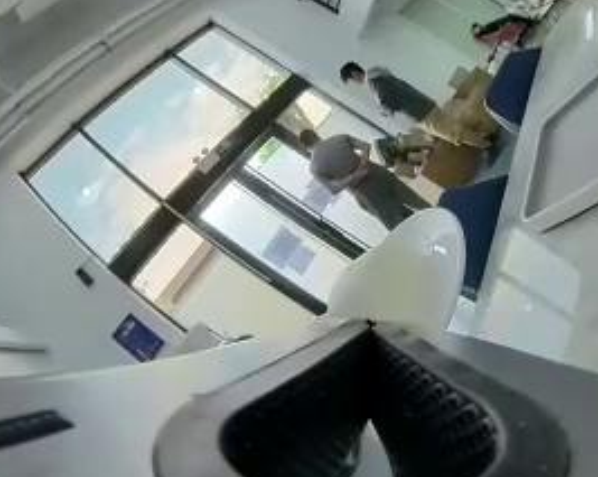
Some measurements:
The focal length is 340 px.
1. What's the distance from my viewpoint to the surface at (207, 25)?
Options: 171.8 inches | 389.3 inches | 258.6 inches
171.8 inches
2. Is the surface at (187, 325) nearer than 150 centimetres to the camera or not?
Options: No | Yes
No
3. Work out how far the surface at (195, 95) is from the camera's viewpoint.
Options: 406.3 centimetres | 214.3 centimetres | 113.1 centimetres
406.3 centimetres
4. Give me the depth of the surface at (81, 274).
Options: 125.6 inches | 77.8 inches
125.6 inches
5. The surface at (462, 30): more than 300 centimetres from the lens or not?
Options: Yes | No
Yes
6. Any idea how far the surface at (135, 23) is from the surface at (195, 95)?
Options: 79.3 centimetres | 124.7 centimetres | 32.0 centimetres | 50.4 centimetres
124.7 centimetres
